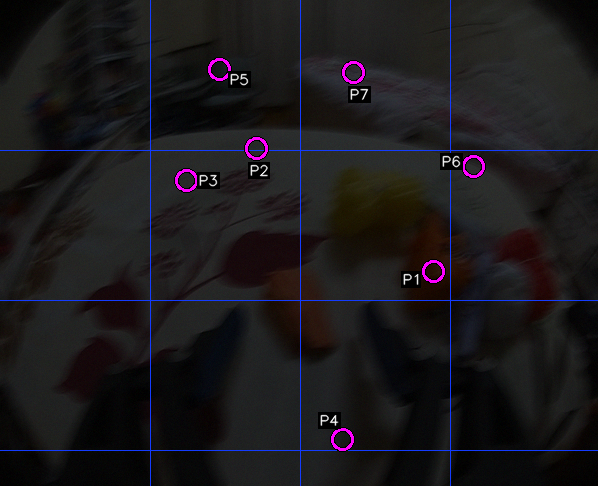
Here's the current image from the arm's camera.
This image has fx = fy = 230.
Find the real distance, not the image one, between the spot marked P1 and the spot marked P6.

32 cm

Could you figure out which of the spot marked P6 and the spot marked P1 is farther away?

the spot marked P6

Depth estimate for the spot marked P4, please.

9 cm

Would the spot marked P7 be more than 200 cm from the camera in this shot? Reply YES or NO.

NO

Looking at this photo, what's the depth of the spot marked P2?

28 cm

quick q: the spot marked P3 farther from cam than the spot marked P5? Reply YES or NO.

NO

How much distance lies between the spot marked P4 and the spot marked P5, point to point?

260 cm

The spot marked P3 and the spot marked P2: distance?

10 cm

